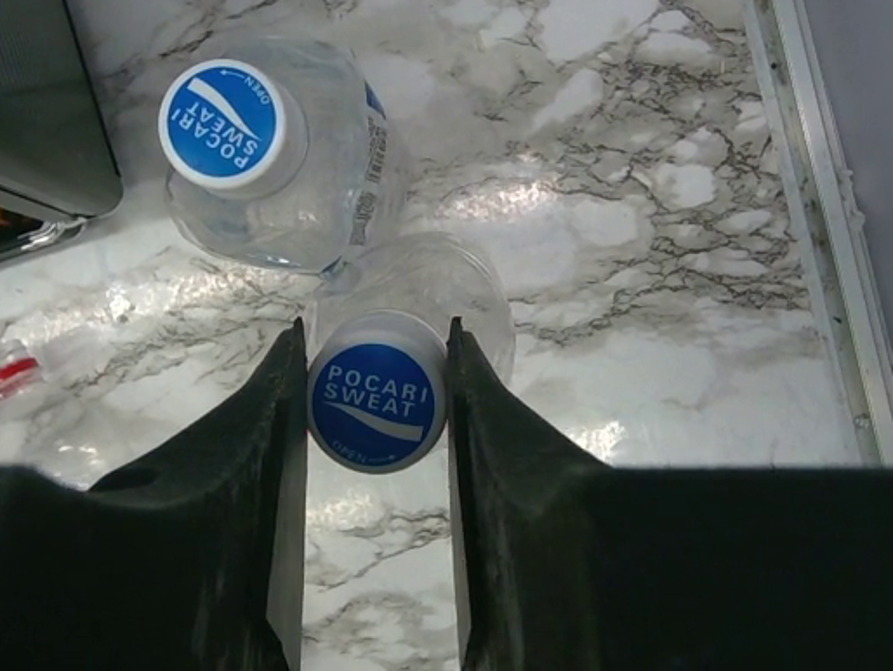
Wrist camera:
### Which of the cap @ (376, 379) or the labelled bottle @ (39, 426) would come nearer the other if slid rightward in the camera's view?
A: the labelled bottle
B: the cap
A

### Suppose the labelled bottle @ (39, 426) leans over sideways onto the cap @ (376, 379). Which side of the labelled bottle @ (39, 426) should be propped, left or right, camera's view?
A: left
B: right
B

